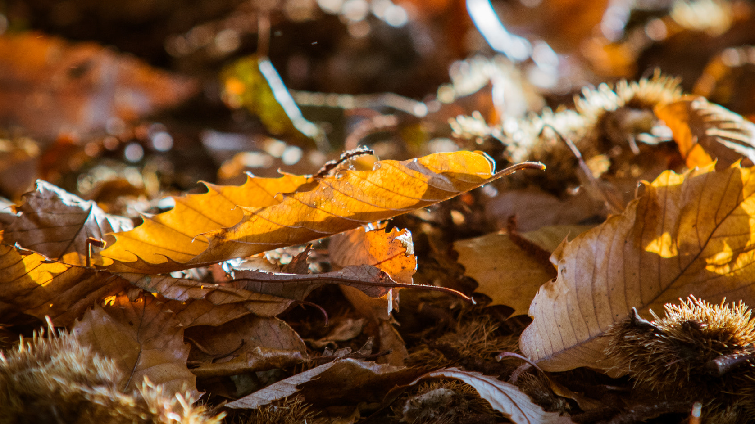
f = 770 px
What's the real length of the spiky husk near (567, 124), longest dimension?
Answer:
94 mm.
depth of the spiny bur husk near (683, 346)
Answer:
219 mm.
closest to cam between the yellow leaf near (293, 210) and the spiky husk near (567, 124)?
Answer:
The yellow leaf.
